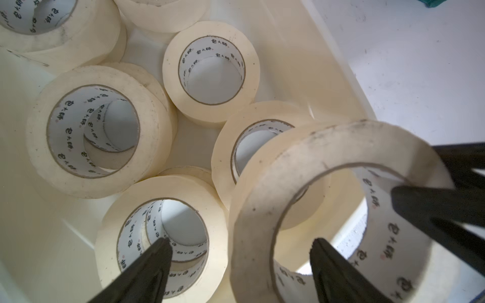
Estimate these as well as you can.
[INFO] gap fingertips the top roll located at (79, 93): 19.0 centimetres
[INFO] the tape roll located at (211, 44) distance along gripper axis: 18.5 centimetres
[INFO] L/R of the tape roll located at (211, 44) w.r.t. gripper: left
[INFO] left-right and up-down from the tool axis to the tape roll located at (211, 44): left 3.8 centimetres, then up 10.4 centimetres
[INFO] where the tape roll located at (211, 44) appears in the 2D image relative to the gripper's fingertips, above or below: above
